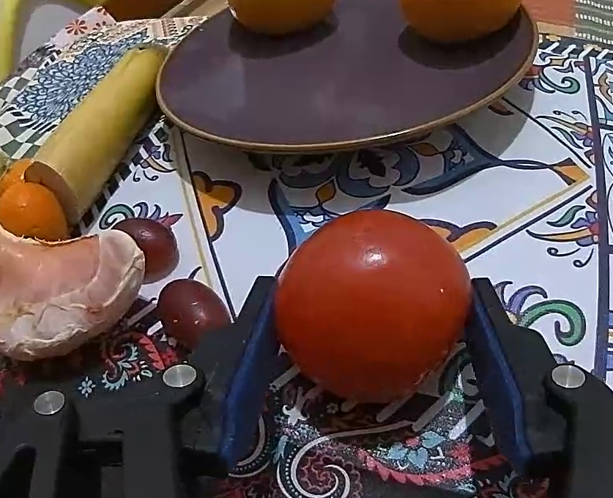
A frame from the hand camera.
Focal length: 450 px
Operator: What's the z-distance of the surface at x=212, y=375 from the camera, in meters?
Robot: 0.087m
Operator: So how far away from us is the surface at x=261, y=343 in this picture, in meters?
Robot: 0.100m
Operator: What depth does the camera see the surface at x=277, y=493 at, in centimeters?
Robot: 11.1cm
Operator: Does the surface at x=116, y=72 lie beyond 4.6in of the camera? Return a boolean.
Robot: true
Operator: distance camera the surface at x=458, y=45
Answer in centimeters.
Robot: 20.0cm
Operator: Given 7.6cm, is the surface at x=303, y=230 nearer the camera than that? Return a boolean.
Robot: false
